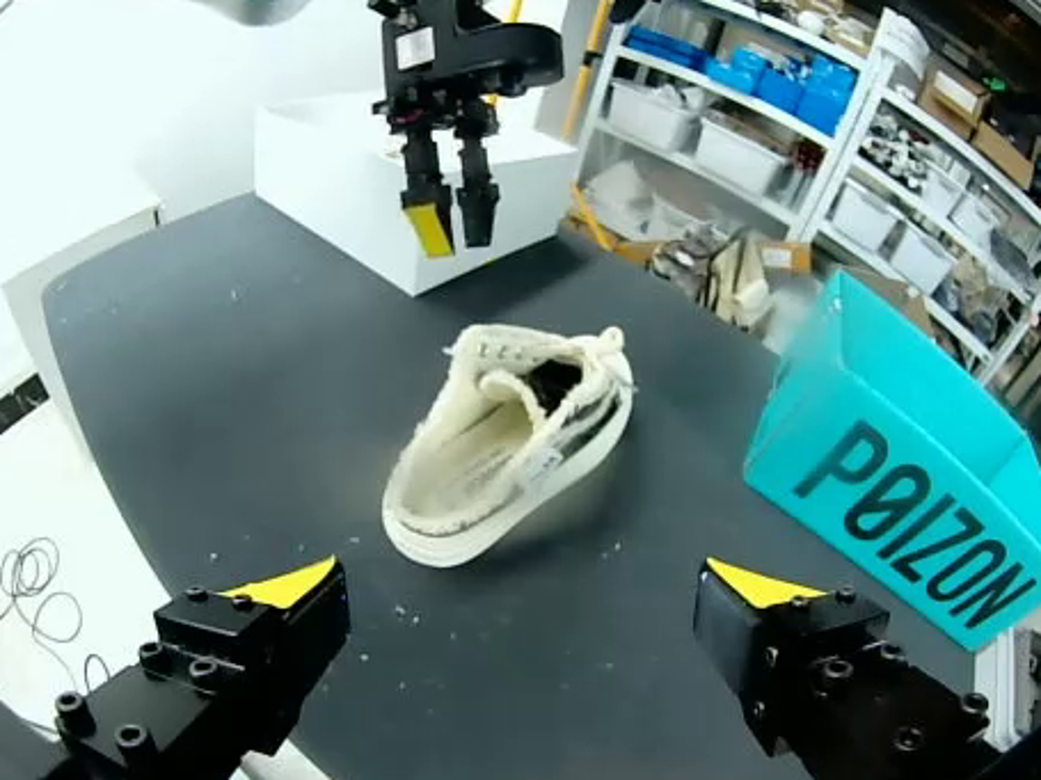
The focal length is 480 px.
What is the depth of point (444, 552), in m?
0.29
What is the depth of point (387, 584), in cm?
28.9
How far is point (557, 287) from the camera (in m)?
0.59
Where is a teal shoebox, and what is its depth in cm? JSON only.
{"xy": [914, 465], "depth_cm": 30.7}
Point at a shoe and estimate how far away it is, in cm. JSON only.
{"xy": [502, 442], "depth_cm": 35.7}
